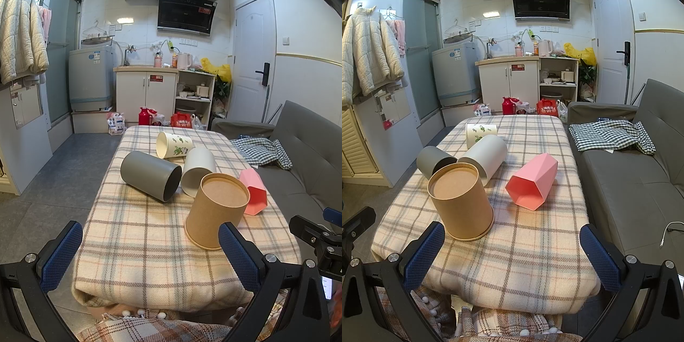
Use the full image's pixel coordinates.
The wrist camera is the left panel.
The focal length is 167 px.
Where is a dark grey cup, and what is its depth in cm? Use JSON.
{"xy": [151, 175], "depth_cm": 28.1}
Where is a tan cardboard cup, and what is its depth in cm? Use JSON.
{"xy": [215, 209], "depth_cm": 18.9}
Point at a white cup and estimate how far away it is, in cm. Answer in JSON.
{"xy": [197, 167], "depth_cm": 28.6}
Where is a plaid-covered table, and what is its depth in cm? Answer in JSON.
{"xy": [145, 242], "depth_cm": 23.3}
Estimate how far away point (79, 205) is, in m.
0.970
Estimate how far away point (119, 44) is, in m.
1.702
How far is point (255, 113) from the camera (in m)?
1.385
